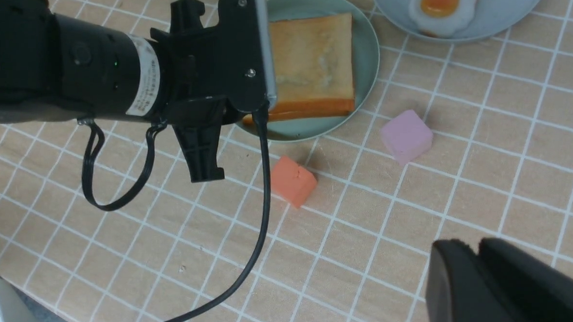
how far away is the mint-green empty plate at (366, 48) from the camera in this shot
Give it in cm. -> 49.6 cm.
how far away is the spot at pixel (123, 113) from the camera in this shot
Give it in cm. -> 27.0 cm.
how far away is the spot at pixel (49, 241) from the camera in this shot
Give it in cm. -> 52.0 cm.
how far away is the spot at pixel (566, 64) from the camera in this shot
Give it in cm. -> 44.3 cm.
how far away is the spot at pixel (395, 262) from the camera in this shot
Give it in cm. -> 41.5 cm.
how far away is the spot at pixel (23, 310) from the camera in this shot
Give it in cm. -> 50.9 cm.
